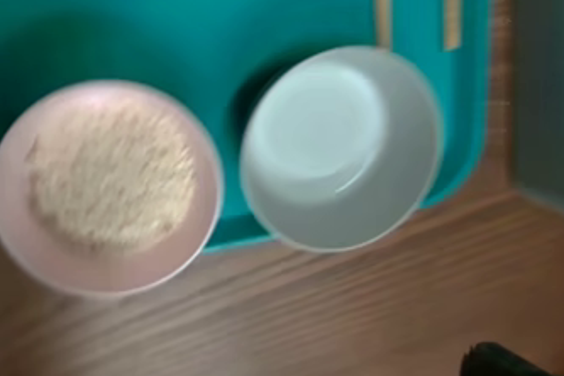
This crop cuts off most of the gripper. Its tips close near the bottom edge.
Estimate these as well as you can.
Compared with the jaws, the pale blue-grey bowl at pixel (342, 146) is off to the right.
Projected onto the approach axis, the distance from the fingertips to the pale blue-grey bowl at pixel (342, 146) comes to 254 mm.
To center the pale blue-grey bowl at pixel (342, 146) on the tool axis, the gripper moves 74 mm to the right and 71 mm down.
